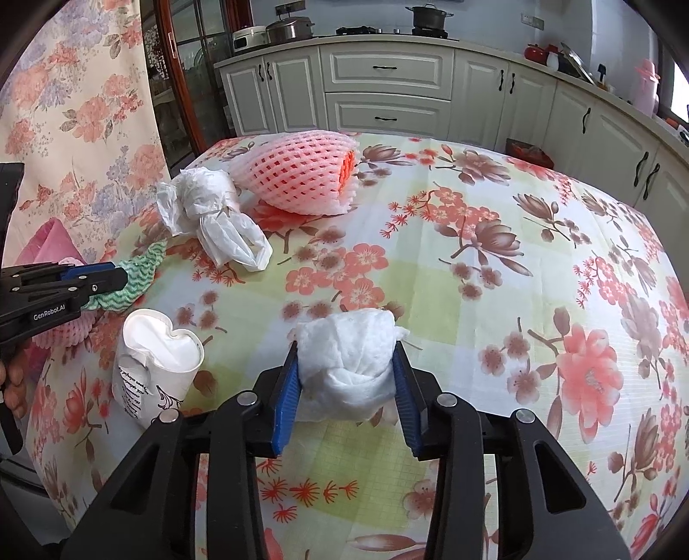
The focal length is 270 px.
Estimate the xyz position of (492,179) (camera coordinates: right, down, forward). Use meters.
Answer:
(0.167, -0.120, 0.254)

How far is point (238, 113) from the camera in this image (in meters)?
1.518

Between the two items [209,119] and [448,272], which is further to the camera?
[209,119]

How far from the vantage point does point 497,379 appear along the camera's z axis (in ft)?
0.431

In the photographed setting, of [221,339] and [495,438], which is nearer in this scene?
[495,438]

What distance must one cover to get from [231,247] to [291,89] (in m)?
1.665

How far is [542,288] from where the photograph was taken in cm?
16.5

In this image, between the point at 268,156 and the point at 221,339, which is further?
the point at 268,156

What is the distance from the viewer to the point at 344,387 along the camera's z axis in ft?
0.317

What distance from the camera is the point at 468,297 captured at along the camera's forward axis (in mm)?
167

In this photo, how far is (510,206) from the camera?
22.4 cm

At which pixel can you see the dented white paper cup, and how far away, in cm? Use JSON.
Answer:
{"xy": [151, 366], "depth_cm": 10.1}

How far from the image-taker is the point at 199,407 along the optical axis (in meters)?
0.134

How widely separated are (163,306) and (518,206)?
34.8 cm

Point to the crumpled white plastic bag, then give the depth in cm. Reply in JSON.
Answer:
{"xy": [211, 216], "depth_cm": 19.1}

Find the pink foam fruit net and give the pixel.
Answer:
[302,172]

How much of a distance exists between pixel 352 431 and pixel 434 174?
0.839 ft

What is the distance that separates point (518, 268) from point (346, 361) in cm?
16.2

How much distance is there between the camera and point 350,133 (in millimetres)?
347

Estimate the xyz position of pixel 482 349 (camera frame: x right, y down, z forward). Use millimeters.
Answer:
(83, 40, 144)
